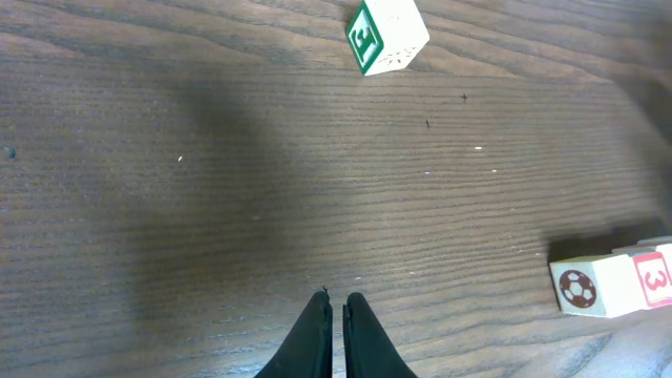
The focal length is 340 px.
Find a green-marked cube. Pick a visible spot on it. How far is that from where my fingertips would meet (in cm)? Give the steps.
Where the fingertips would meet: at (335, 310), depth ≈ 9.5 cm
Green-marked cube: at (387, 38), depth ≈ 17.6 cm
Forward = object depth − fingertip depth = 17.6 − 9.5 = 8.1 cm
Right of the fingertips ≈ 2.6 cm
Down from the fingertips ≈ -11.2 cm
Distance = √(forward² + right² + down²) = √(8.1² + 2.6² + (-11.2)²) = 14.1 cm
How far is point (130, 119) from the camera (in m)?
0.15
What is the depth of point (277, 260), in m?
0.16
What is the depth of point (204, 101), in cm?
16.7
